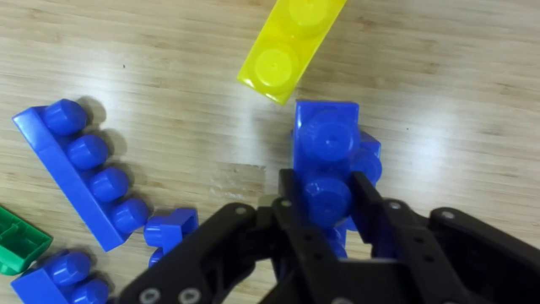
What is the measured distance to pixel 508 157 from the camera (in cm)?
25.2

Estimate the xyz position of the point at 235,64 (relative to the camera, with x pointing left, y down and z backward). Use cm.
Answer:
(2.8, -7.1, -24.7)

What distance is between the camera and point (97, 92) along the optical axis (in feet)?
0.851

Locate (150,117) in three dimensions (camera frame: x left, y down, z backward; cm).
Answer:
(10.2, -3.1, -26.2)

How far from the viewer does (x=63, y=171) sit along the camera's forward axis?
244 millimetres

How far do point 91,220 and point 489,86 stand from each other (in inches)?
13.09

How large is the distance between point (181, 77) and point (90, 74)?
0.077m

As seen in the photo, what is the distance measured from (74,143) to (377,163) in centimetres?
23.1

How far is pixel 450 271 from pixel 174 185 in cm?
23.7

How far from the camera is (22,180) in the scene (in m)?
0.284

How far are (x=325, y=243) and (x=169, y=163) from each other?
0.208 m

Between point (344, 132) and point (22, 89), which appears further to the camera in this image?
point (22, 89)

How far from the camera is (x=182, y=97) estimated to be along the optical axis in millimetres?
256

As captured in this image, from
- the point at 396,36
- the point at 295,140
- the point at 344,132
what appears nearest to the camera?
the point at 344,132

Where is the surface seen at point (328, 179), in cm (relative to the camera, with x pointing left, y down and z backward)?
(-2.8, 1.3, -15.0)

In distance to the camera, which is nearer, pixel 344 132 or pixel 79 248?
pixel 344 132

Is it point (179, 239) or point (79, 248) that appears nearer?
point (179, 239)

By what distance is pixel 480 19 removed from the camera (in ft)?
0.746

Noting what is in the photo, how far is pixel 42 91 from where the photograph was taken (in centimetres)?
26.2

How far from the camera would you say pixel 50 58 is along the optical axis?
255 mm

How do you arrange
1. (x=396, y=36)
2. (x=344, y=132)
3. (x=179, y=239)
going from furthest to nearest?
(x=179, y=239) → (x=396, y=36) → (x=344, y=132)

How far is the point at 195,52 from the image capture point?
0.246m

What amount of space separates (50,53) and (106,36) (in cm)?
5.1
